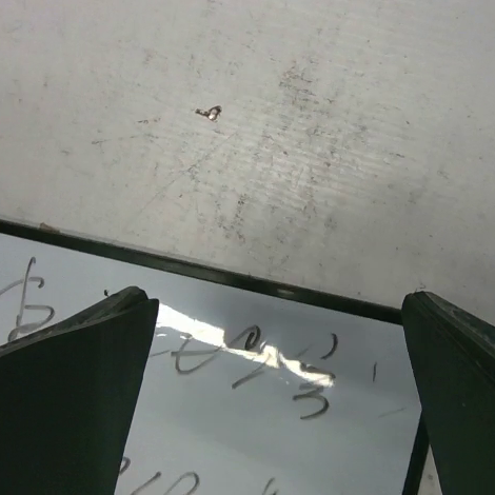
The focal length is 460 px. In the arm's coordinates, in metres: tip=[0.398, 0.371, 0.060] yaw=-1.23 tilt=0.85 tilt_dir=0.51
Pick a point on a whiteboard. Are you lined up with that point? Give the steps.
Whiteboard: pixel (288, 416)
Spot straight below the gripper: (297, 282)
Offset right in the picture ≈ -0.005 m
Offset up in the picture ≈ -0.058 m
Picture right, in the arm's axes = (cos(yaw), sin(yaw)) = (cos(-1.23), sin(-1.23)) = (0.334, -0.942)
Picture up, in the arm's axes = (-sin(yaw), cos(yaw)) = (0.942, 0.334)
Move = offset right × picture right + offset up × picture up = -0.005 × (0.334, -0.942) + (-0.058) × (0.942, 0.334) = (-0.056, -0.015) m
Goal = tip + move = (0.398, 0.371) + (-0.056, -0.015) = (0.342, 0.356) m
Distance to move = √((-0.056)² + (-0.015)²) = 0.058 m
Lined up (within 0.02 m)? 0.058 ≥ 0.02, so no
